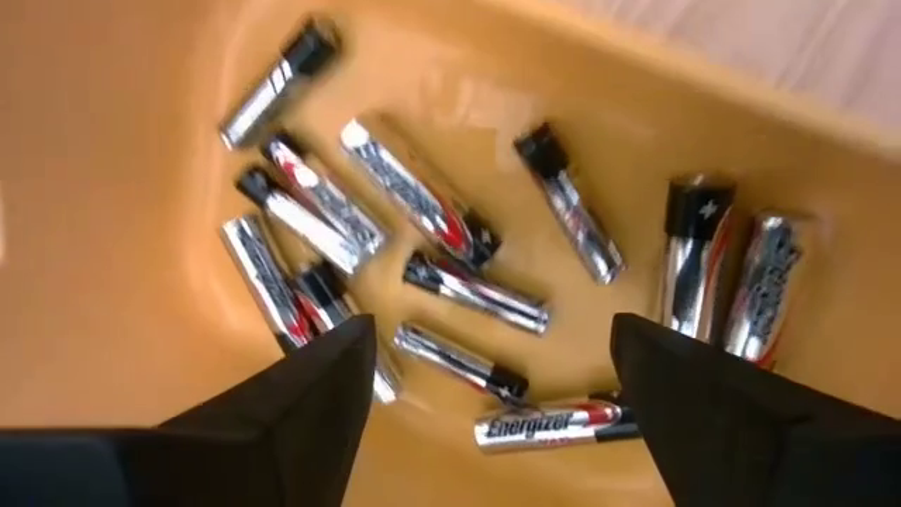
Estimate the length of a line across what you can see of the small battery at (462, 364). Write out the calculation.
True span: about 4.5 cm
Edge pixels: (396, 331), (524, 395)
Span in the image = sqrt((524 - 396)^2 + (395 - 331)^2) = 143 px
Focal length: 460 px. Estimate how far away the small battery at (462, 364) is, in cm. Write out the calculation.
Depth = focal length * true span / span in the image = 460 * 4.5 / 143 = 14.5 cm
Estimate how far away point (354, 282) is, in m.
0.15
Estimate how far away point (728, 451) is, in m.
0.07
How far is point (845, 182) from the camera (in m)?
0.11
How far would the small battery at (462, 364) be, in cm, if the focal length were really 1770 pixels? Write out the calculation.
Depth = focal length * true span / span in the image = 1770 * 4.5 / 143 = 55.7 cm
